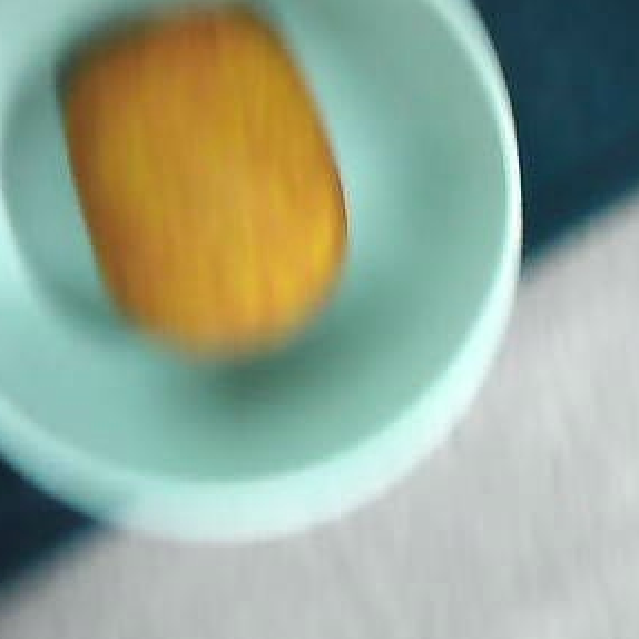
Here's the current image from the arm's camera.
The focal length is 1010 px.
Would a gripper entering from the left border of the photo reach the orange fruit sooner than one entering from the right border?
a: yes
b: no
a
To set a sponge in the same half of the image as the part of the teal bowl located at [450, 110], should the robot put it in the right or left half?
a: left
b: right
b
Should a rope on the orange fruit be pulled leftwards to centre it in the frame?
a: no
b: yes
a
